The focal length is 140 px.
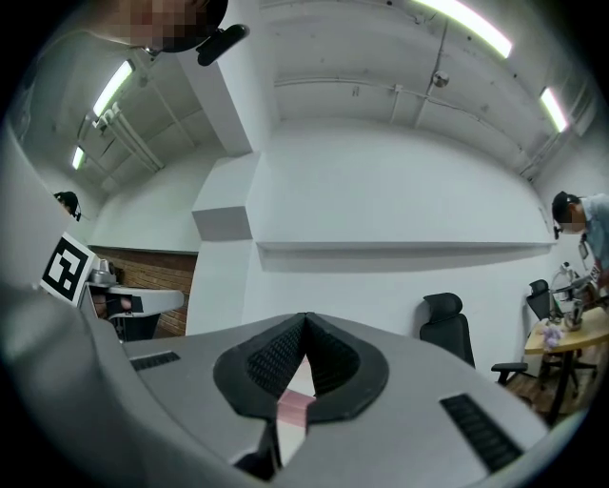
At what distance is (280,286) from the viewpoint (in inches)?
35.16

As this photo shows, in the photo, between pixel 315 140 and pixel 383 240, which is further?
pixel 315 140

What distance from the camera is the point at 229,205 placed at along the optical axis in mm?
754

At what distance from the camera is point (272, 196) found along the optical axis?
98.6cm

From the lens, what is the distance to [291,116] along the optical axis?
145.9 centimetres

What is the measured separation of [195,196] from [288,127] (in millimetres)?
1276

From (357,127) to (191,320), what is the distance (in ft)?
7.47

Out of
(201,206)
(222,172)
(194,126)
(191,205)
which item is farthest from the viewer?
(194,126)

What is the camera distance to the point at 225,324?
25.71 inches

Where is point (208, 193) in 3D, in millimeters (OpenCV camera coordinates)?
(-647, -330, 826)

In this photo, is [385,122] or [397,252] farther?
[385,122]

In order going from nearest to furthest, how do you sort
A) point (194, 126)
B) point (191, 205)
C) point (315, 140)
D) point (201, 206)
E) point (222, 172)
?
point (201, 206) → point (222, 172) → point (191, 205) → point (315, 140) → point (194, 126)

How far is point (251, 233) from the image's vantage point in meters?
0.82

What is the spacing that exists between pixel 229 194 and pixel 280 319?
0.89 m

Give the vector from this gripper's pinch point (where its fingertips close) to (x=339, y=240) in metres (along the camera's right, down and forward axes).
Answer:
(0.198, -0.064, 0.705)

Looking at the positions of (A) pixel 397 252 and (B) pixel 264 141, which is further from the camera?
(B) pixel 264 141

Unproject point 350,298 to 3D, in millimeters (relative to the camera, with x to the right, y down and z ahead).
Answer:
(274, 344, 826)

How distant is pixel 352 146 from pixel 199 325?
1.82 meters

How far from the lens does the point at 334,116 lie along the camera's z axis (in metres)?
1.43

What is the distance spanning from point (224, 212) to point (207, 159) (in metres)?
1.21

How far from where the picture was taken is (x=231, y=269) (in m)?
0.77

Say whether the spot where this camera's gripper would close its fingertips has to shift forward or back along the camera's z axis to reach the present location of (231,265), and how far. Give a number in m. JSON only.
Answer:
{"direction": "forward", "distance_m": 0.674}

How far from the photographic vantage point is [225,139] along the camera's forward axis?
0.84 m

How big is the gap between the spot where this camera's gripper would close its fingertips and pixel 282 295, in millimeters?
826

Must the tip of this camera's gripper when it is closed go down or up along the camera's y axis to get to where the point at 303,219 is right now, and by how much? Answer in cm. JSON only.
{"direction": "up", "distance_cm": 19.6}

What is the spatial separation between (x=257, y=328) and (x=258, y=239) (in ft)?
2.71

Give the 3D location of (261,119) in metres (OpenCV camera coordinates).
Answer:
(-0.397, -1.091, 1.016)
